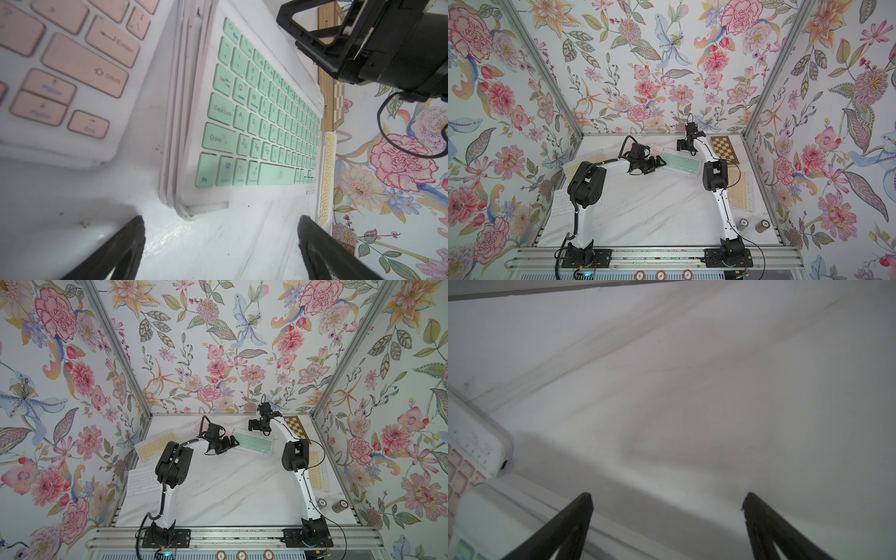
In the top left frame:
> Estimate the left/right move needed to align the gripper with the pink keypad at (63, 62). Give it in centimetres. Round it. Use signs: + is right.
-7
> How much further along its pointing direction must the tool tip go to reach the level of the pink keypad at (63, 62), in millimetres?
11
